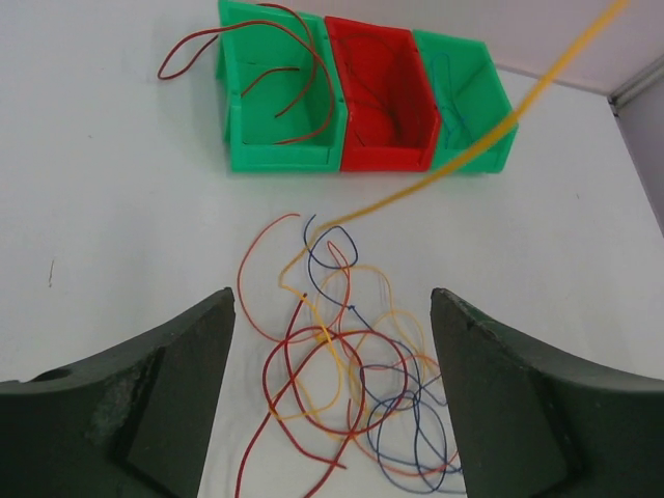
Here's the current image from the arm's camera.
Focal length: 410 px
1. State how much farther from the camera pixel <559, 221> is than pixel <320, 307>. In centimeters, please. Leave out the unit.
17.7
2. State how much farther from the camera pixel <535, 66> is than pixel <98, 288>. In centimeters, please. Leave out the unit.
38.2
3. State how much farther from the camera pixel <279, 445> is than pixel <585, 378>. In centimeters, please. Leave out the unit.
28.7
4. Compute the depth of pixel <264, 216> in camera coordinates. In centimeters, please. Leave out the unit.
43.5
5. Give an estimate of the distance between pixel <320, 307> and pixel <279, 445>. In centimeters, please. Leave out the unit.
13.4
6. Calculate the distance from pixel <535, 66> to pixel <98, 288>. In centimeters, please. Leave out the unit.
78.5
